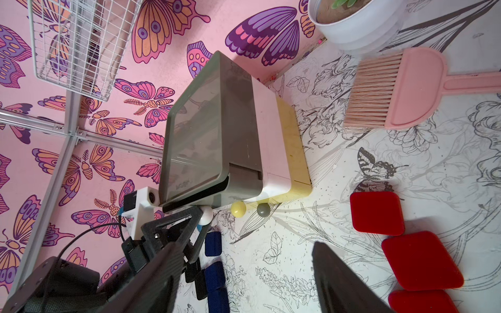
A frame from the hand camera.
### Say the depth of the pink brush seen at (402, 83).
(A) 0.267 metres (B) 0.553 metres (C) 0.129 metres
A

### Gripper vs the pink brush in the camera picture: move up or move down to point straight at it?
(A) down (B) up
B

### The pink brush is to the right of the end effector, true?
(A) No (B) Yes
B

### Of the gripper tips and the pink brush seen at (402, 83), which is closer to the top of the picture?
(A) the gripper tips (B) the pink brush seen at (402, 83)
B

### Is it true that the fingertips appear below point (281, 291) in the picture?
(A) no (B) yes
A

